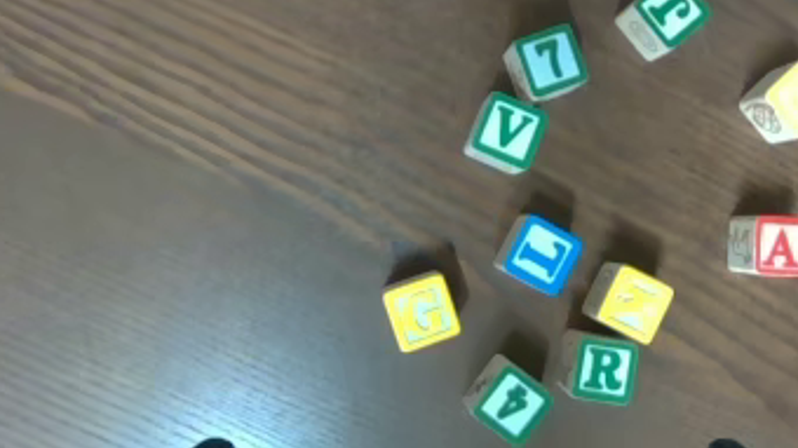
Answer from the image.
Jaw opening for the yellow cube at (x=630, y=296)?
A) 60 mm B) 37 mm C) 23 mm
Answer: B) 37 mm
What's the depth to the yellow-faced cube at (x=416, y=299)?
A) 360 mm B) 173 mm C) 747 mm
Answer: A) 360 mm
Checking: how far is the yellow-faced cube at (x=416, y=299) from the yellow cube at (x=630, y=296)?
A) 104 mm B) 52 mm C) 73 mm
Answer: A) 104 mm
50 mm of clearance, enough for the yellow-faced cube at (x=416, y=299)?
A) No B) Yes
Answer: B) Yes
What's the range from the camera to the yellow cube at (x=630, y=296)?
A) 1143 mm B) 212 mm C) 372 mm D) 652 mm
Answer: C) 372 mm
